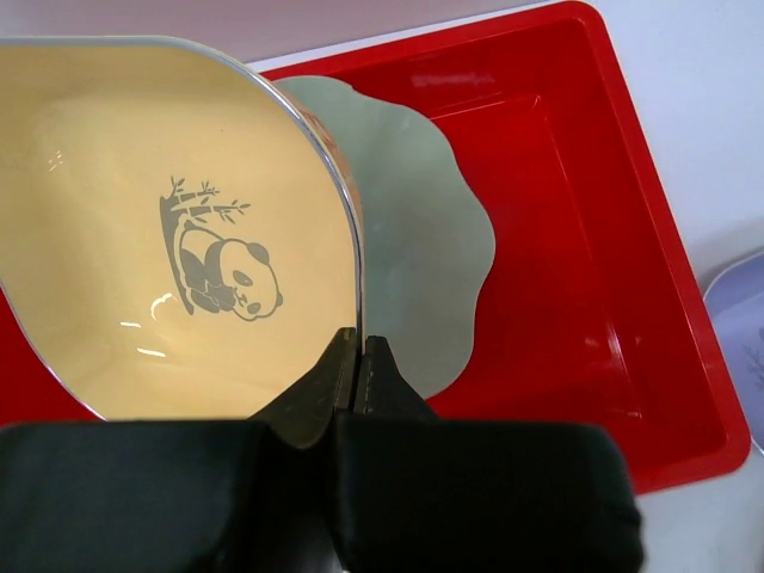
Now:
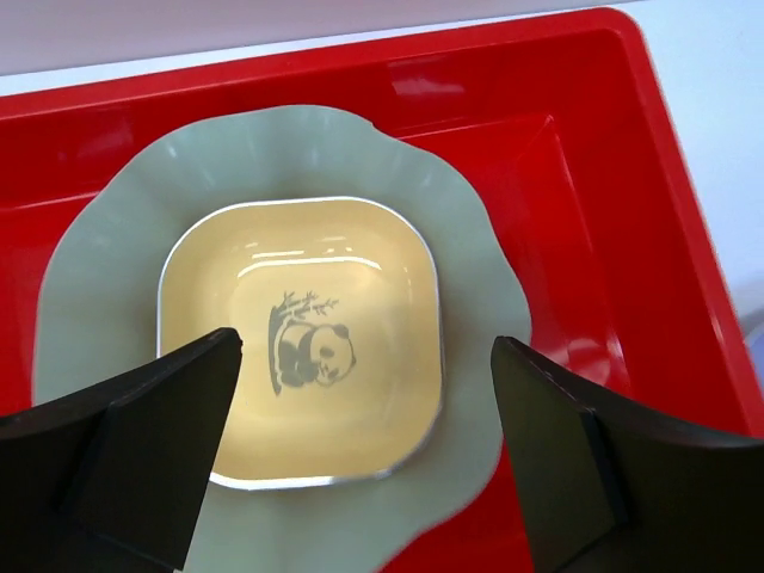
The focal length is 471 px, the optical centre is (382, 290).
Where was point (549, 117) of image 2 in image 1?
[538, 97]
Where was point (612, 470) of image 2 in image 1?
on the gripper
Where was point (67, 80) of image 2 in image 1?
hidden
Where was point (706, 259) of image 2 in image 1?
[662, 209]
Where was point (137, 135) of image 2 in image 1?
hidden
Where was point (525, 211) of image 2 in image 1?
[520, 181]
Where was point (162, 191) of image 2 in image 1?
hidden
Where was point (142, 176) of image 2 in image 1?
hidden
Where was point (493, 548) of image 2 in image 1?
hidden
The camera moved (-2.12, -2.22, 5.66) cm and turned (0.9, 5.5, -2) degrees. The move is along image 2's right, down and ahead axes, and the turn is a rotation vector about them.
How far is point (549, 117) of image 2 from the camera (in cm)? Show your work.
Same point in image 1: (538, 97)
Lens distortion: small
Corrected for the turn = (538, 97) rotated by (-0.9, -5.5, 2) degrees = (495, 115)
Shift in x = 495 − 549 = -54 px
Pixels from centre = 495 − 382 = 113 px
Depth = (focal length × move right − pixels from centre × move ahead) / shift = (471 × (-2.12) − 113 × 5.66) / (-54) = (-998.52 − 639.58) / (-54) = -1638.1 / (-54) = 30.3 cm
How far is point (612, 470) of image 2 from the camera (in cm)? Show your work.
Same point in image 1: it moves with the camera, so can't triangulate
Depth ≈ 7.2 cm
